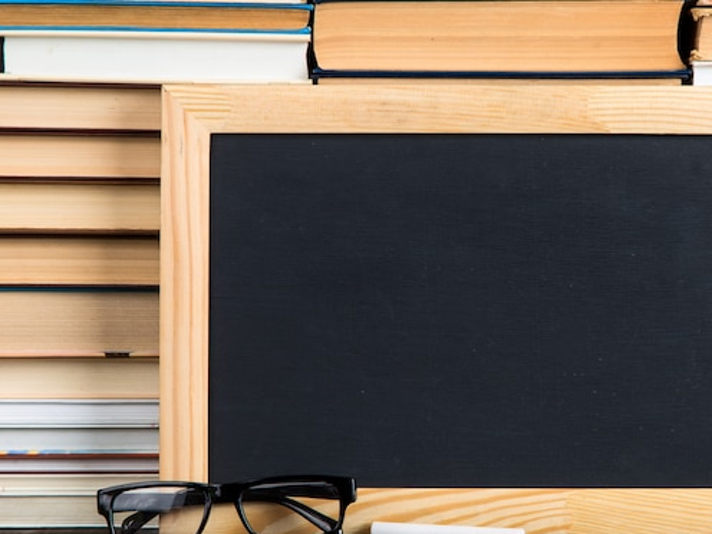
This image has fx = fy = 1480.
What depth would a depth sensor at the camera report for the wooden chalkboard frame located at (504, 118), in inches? 31.3 in.
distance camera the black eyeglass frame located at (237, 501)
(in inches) 30.8 in.
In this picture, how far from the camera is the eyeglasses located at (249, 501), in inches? 31.0 in.
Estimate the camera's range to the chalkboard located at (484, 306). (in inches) 31.3 in.
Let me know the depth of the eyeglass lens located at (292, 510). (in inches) 30.9 in.
